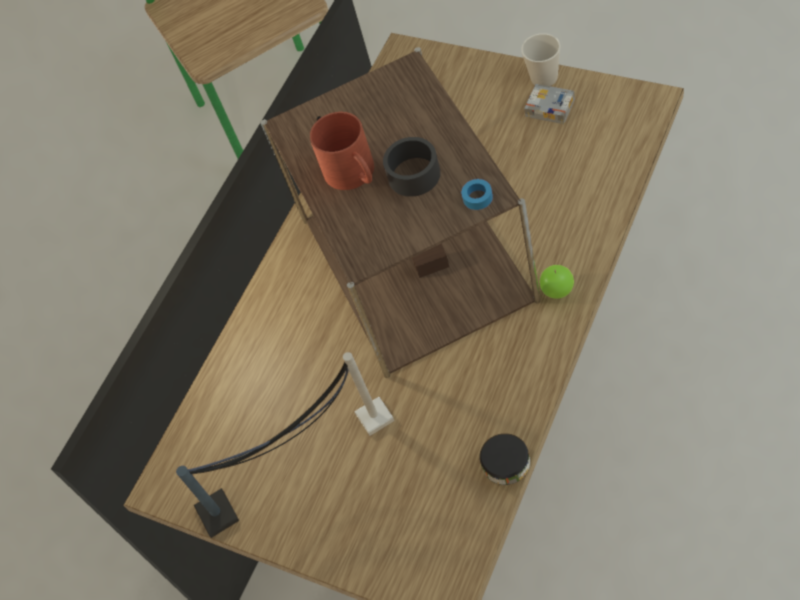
Question: What distance separates the point at x=478, y=279 from the camera?
Answer: 2.24 m

Question: How far back from the lens is the can at x=504, y=459?
Answer: 2.00 m

Question: Which has the larger depth value, the point at x=473, y=192 or the point at x=531, y=44?
Answer: the point at x=531, y=44

Question: Estimate the distance between the camera and the mug at x=348, y=161.
Answer: 1.96 m

Question: depth of the block at x=431, y=261
Answer: 2.23 m

Question: Let me know the depth of the point at x=298, y=198.
Answer: 2.33 m

